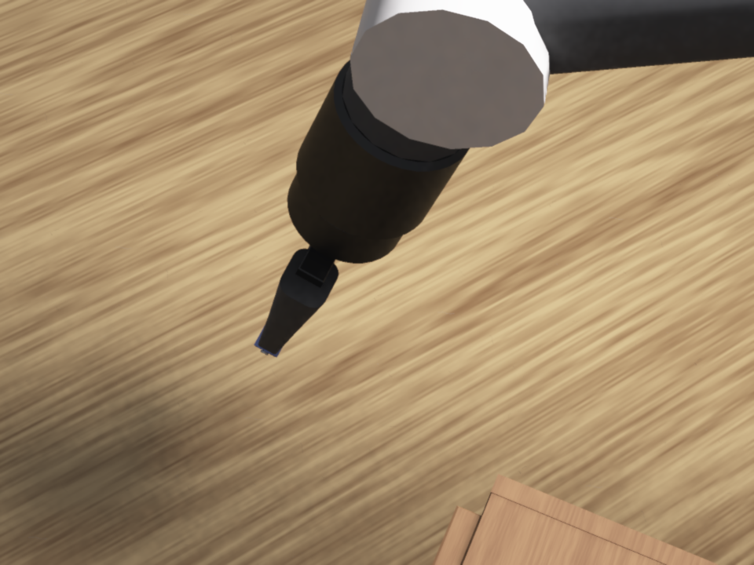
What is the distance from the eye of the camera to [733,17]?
0.689 m

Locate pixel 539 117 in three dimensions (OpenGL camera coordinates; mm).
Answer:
(117, 120, -1283)

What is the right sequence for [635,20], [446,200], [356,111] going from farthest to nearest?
[446,200] → [356,111] → [635,20]

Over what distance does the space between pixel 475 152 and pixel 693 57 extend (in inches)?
21.51

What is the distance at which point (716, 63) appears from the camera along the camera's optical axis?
133.9 centimetres

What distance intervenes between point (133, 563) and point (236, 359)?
0.511 ft

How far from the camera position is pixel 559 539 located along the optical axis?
0.757 m

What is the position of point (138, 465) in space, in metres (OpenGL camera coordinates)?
(-0.144, -0.111, -1.075)

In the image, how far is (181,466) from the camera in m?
1.079

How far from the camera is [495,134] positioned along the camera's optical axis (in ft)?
2.452

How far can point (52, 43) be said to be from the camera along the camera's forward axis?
1259 millimetres

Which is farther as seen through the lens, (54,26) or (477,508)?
(54,26)

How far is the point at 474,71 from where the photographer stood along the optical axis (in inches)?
28.32

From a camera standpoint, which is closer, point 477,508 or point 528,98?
point 528,98

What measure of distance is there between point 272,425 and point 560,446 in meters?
0.183

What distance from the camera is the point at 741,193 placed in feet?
4.159

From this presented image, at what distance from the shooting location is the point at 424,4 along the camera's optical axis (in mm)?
700

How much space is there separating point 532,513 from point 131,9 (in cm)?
65.2

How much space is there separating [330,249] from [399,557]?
277mm

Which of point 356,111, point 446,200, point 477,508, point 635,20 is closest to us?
point 635,20

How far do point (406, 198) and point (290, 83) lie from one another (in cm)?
47.3

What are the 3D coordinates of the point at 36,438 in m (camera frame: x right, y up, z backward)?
(-0.207, -0.095, -1.076)

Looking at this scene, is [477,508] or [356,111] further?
[477,508]
